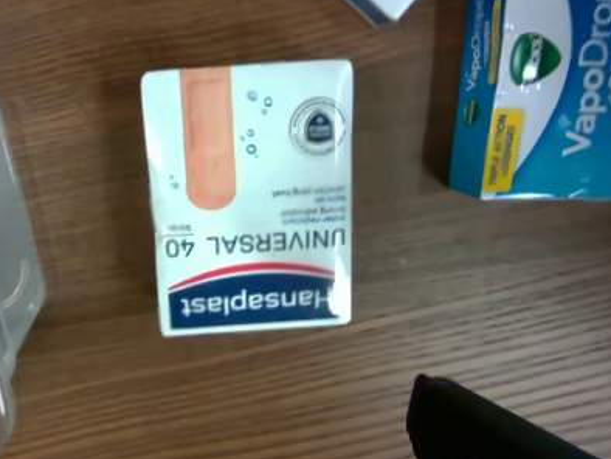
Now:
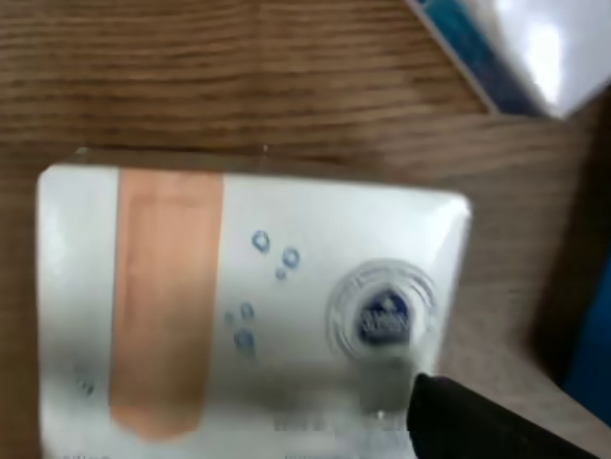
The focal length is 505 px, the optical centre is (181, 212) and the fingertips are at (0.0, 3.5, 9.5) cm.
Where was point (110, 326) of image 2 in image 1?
[183, 149]
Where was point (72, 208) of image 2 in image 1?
[158, 91]
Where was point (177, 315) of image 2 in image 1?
[216, 138]
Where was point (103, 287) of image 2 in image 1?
[177, 129]
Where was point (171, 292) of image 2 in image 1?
[211, 127]
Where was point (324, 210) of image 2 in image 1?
[281, 76]
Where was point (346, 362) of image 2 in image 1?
[304, 153]
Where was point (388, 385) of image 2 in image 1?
[328, 163]
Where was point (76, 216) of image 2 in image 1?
[161, 94]
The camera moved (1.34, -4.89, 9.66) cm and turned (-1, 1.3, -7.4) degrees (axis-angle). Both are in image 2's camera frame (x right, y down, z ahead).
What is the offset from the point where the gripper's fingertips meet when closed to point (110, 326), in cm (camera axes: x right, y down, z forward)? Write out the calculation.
Same point in image 1: (183, 149)
Lens distortion: small
Without the rotation = (183, 149) rotated by (1, -1.3, 7.4) degrees = (180, 140)
Shift in y = 140 − 326 = -186 px
Pixels from centre = 140 − 212 = -72 px
Depth = (focal length × move down − pixels from centre × move ahead) / shift = (505 × (-4.89) − (-72) × 9.66) / (-186) = (-2469.45 − (-695.52)) / (-186) = -1773.93 / (-186) = 9.5 cm
Right of the camera = (x − centre x) × depth / focal length = (110 − 181) × 9.5 / 505 = -1.3 cm
Down from the camera = (y − centre y) × depth / focal length = (326 − 212) × 9.5 / 505 = 2.1 cm
Offset = (right, down, depth) − fingertips = (-1.3, 2.1, 9.5) − (0.0, 3.5, 9.5) = (-1.3, -1.4, 0.0) cm
Would closing now pinch that exact spot? maybe
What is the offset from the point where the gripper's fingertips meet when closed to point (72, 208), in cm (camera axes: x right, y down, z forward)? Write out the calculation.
Same point in image 1: (158, 91)
Lens distortion: small
Without the rotation = (158, 91) rotated by (1, -1.3, 7.4) degrees = (163, 79)
Shift in y = 79 − 208 = -129 px
Pixels from centre = 79 − 212 = -133 px
Depth = (focal length × move down − pixels from centre × move ahead) / shift = (505 × (-4.89) − (-133) × 9.66) / (-129) = (-2469.45 − (-1284.78)) / (-129) = -1184.67 / (-129) = 9.2 cm
Right of the camera = (x − centre x) × depth / focal length = (72 − 181) × 9.2 / 505 = -2.0 cm
Down from the camera = (y − centre y) × depth / focal length = (208 − 212) × 9.2 / 505 = -0.1 cm
Offset = (right, down, depth) − fingertips = (-2.0, -0.1, 9.2) − (0.0, 3.5, 9.5) = (-2.0, -3.6, -0.3) cm
Would closing now pinch that exact spot? no
